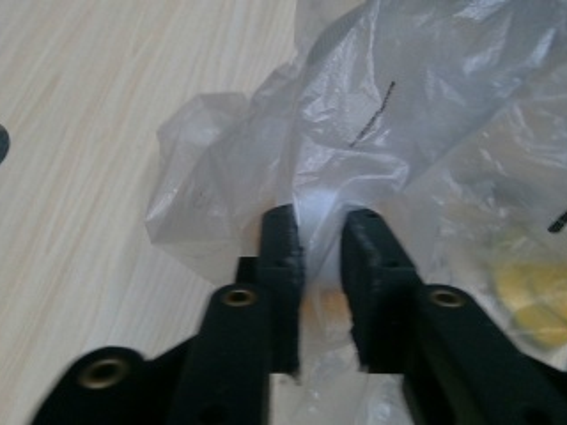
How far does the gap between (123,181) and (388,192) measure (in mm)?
234

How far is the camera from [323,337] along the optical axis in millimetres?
120

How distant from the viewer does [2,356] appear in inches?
10.72

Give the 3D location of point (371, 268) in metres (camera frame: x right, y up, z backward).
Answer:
(0.018, -0.012, -0.081)

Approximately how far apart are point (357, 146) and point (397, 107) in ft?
0.08

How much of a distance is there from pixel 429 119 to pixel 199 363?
0.422ft

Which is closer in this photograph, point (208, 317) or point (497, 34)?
point (208, 317)

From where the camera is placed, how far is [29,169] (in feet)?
1.01

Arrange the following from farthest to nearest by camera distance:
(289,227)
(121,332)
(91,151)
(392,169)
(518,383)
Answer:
(91,151), (121,332), (392,169), (289,227), (518,383)

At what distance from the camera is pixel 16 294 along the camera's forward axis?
0.28 meters

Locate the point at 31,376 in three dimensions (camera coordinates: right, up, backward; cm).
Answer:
(-17.7, -11.5, -26.8)

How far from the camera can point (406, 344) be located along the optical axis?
79 mm

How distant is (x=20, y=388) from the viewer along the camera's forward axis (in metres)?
0.27

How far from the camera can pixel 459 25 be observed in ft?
0.49

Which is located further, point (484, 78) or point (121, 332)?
point (121, 332)

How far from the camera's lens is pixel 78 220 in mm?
296
